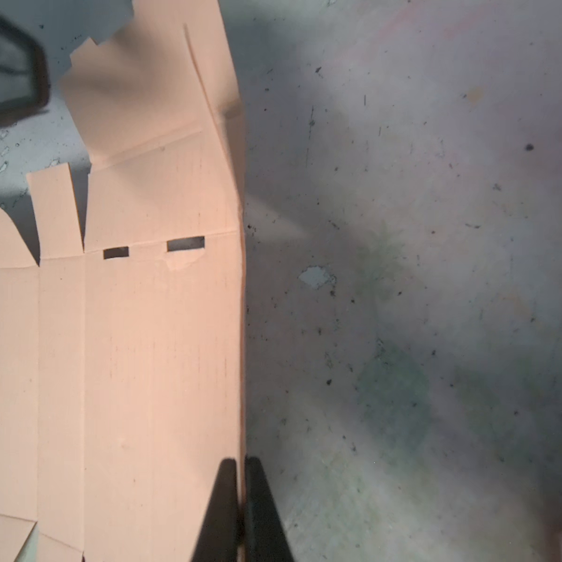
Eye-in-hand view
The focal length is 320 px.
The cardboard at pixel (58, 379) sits 109 mm from the gripper's fingertips.
